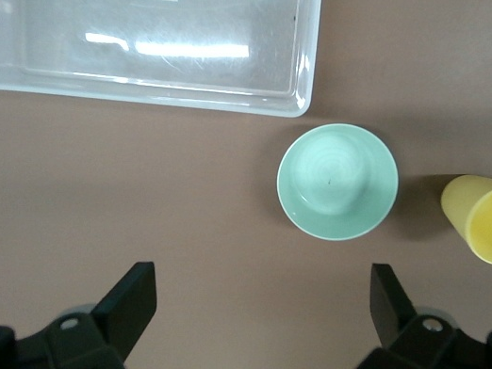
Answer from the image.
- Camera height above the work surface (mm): 394
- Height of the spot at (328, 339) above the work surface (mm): 0
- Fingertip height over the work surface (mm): 243
